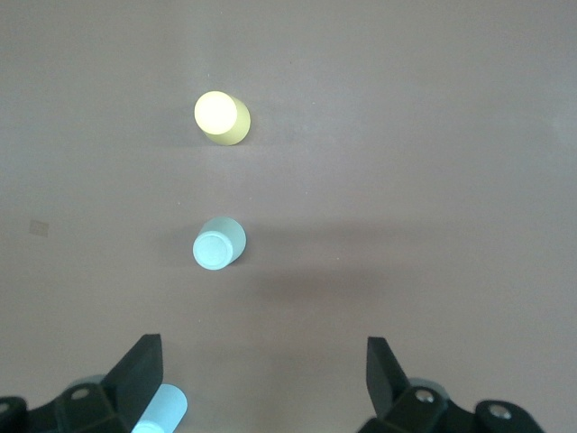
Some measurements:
the point at column 514, row 328 depth value	58.8 cm
line length the point at column 552, row 159 to the point at column 543, row 316	26.2 cm
range to the point at column 543, row 316	58.5 cm
